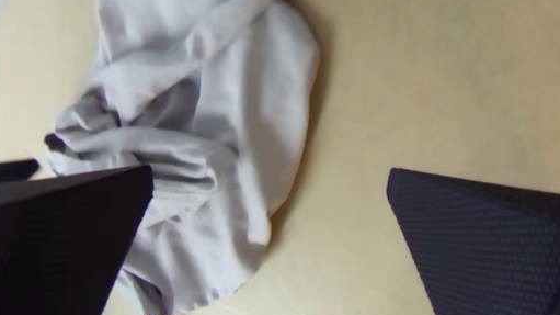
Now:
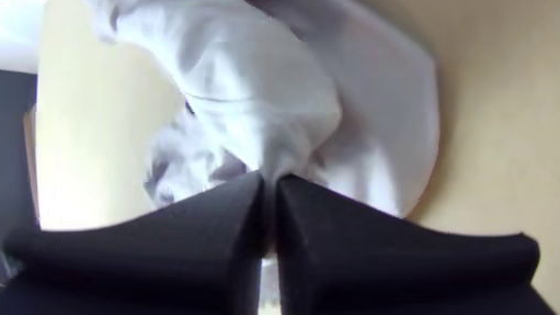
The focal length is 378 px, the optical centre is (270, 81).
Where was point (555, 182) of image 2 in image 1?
[415, 104]
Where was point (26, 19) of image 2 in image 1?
out of view
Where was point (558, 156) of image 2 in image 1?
[408, 76]
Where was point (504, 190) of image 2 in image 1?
[362, 128]
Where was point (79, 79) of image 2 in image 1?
[1, 147]
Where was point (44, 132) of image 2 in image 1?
out of view
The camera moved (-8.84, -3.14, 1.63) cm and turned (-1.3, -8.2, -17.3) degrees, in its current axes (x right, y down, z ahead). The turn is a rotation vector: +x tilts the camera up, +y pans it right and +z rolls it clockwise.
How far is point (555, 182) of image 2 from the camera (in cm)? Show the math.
Same point in image 1: (415, 104)
Lens distortion: too large to triangulate
Depth ~ 21.7 cm
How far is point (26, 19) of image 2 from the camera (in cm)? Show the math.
Same point in image 1: out of view, so can't triangulate
Depth ~ 91.6 cm
